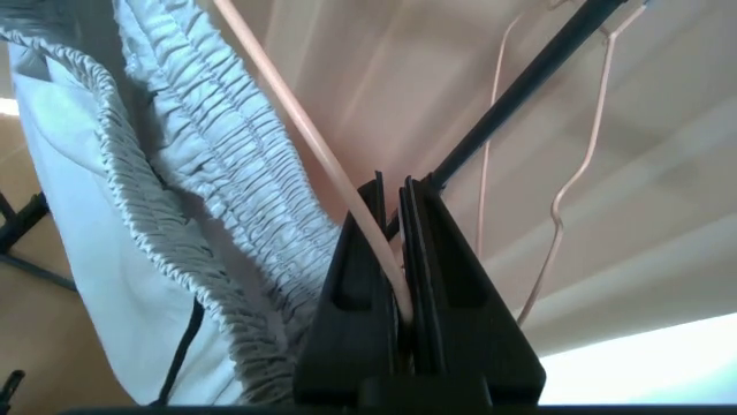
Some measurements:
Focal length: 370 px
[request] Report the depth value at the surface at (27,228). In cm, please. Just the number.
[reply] 87.3
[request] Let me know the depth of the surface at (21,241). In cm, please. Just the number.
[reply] 86.1
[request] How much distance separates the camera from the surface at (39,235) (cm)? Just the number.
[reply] 87.9
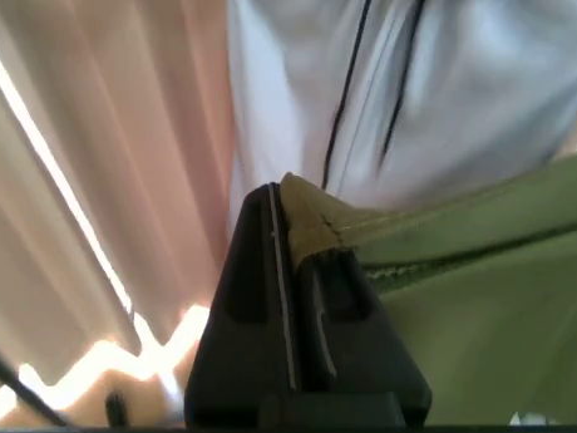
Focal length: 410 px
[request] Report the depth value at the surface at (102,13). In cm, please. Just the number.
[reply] 51.2
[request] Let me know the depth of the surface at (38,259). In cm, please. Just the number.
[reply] 71.5
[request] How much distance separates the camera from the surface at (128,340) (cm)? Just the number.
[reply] 97.7
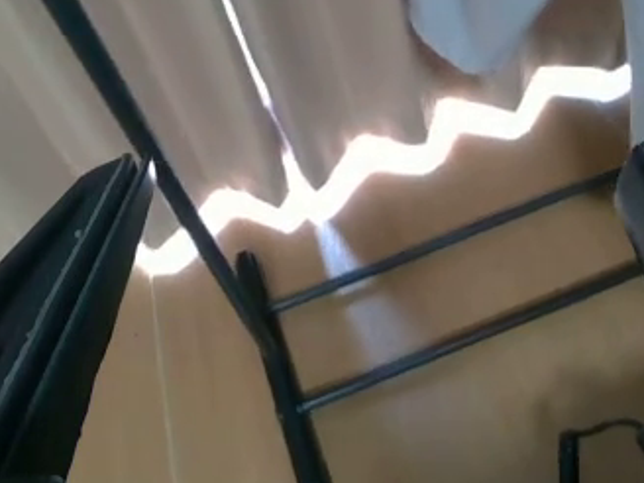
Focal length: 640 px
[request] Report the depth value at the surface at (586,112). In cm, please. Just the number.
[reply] 103.5
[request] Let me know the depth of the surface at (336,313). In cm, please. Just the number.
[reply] 93.5
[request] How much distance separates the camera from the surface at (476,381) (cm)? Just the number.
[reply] 84.0
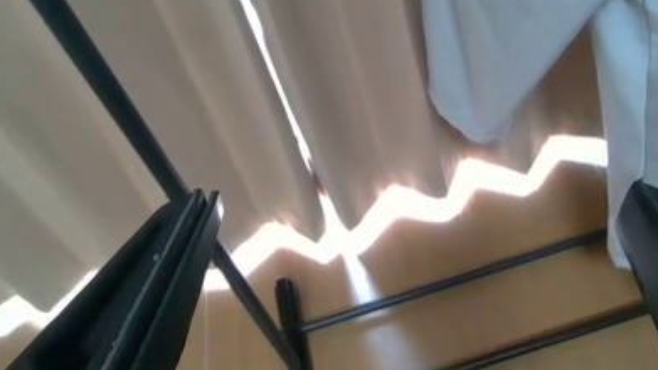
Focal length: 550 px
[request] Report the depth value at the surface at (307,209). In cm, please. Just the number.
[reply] 100.6
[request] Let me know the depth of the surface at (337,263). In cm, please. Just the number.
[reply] 102.3
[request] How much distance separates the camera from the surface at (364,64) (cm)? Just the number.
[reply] 85.2
